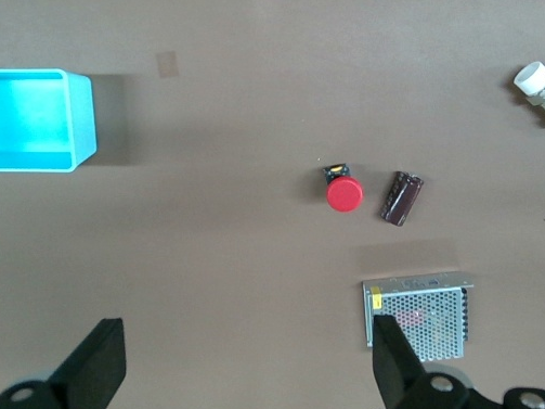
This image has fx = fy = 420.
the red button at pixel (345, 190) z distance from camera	0.433 metres
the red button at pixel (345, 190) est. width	0.035 metres
